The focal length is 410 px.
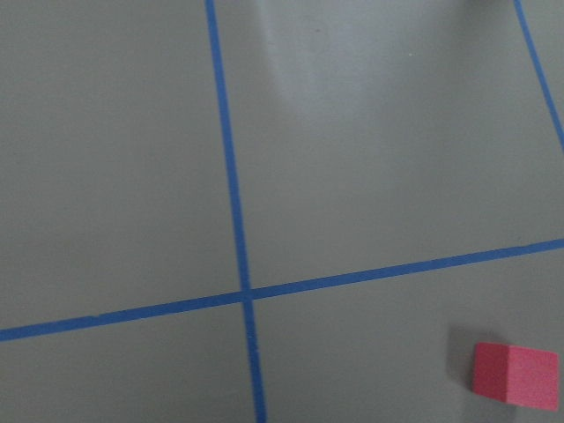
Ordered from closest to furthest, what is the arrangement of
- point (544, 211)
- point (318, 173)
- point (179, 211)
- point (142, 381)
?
point (142, 381), point (179, 211), point (318, 173), point (544, 211)

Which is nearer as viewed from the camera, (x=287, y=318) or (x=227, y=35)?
(x=287, y=318)

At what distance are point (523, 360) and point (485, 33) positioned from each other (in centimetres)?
38.7

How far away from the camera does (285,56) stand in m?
0.456

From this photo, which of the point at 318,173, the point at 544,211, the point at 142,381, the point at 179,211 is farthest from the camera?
the point at 544,211

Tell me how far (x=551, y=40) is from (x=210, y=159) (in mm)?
464

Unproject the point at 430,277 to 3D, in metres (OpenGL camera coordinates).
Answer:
(0.153, -0.066, -0.423)

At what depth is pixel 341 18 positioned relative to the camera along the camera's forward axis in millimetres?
480

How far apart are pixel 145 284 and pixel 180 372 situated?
0.279ft

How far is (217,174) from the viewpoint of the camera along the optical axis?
1.354 feet

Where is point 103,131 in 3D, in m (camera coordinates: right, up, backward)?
(-0.177, 0.081, -0.405)

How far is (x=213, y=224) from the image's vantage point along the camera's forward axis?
1.315 feet

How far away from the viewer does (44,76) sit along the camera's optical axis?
0.408 metres

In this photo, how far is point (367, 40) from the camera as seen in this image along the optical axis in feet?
1.569

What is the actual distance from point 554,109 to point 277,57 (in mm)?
345

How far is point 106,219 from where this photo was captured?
38.6cm

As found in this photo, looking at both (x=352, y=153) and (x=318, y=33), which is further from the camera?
(x=318, y=33)

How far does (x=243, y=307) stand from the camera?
387mm

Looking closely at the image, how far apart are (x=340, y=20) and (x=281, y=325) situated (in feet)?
1.152

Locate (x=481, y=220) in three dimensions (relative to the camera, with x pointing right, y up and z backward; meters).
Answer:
(0.218, -0.008, -0.447)

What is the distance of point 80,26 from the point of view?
0.426 meters

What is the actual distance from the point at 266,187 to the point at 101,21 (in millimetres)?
249
